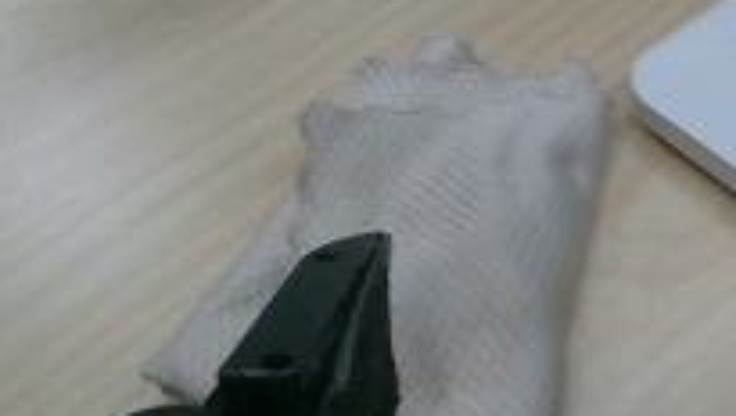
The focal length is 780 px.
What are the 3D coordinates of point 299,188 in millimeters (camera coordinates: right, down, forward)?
(-15, -5, 196)

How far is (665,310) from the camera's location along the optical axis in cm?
16.9

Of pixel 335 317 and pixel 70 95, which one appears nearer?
pixel 335 317

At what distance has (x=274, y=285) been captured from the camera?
189mm

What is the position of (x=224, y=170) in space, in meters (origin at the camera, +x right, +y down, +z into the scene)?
(-0.038, -0.010, 0.228)

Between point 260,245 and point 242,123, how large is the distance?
0.187ft

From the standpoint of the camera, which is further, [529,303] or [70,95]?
[70,95]

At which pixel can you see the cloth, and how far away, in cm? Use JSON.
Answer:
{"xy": [479, 234], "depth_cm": 17.2}

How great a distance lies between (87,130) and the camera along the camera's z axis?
25.0 centimetres

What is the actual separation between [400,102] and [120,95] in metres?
0.097

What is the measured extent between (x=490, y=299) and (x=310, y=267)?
0.074 meters

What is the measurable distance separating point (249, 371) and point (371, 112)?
5.40 inches

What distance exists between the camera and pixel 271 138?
0.233 metres

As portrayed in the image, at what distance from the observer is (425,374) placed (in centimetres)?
15.4

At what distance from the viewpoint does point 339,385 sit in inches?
3.14

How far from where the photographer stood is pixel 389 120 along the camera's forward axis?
203 mm

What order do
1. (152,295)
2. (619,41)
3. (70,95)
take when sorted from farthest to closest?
1. (70,95)
2. (619,41)
3. (152,295)

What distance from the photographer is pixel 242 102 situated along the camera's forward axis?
246mm
